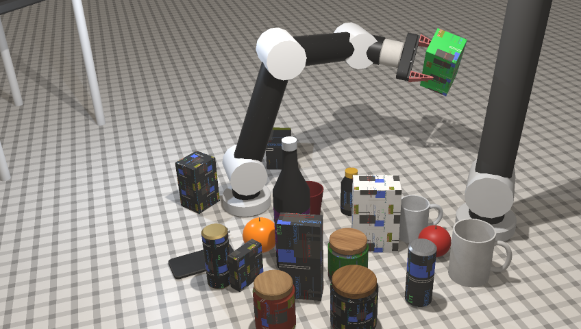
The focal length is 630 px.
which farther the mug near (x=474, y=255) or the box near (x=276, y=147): the box
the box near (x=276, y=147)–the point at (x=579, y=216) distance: 77 centimeters
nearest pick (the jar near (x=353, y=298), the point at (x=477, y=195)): the jar near (x=353, y=298)
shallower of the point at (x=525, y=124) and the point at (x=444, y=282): the point at (x=444, y=282)
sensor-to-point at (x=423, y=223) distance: 139 centimeters
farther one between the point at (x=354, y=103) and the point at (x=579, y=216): the point at (x=354, y=103)
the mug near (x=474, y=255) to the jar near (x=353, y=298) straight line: 28 centimeters
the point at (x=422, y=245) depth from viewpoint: 119 centimeters
